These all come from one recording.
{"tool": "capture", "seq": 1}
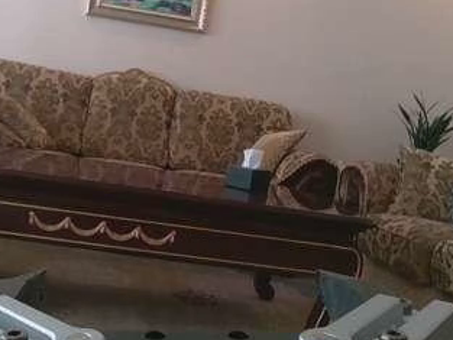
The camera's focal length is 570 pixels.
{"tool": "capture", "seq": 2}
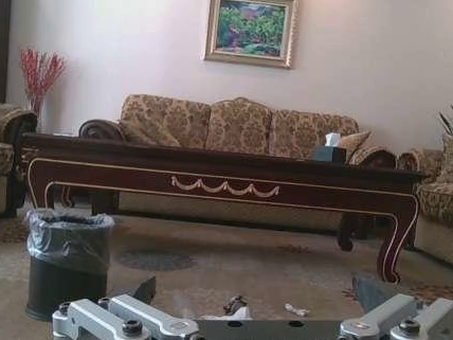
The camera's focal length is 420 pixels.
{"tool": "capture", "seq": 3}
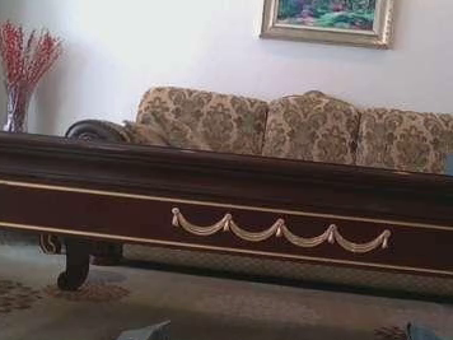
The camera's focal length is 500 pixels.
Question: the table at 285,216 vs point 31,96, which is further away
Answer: That would be point 31,96.

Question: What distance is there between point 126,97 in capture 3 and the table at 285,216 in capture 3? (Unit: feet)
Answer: Just about 8 feet.

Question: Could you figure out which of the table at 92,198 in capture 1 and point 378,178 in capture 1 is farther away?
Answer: My answer is point 378,178 in capture 1.

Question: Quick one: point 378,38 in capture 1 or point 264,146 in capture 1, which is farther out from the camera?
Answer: I'd go with point 378,38 in capture 1.

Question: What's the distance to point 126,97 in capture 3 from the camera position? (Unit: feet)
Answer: Around 11 feet.

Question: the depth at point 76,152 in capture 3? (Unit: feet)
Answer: Somewhere near 3 feet.

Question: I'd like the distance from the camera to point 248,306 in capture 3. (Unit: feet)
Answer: 6 feet or so.

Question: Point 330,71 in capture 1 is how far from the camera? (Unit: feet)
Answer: Estimated at 13 feet.

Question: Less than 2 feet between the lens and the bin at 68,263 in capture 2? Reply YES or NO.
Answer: NO.

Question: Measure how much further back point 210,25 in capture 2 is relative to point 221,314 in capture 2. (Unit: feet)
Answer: Point 210,25 in capture 2 sits 9 feet further back.

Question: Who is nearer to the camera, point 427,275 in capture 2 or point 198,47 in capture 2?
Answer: That would be point 427,275 in capture 2.

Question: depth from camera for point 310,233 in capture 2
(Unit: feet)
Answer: 10 feet.

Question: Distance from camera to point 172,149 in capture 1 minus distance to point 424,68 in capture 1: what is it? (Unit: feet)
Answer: Depth difference is -2 feet.

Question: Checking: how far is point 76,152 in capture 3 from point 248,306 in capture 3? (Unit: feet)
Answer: Approximately 3 feet.

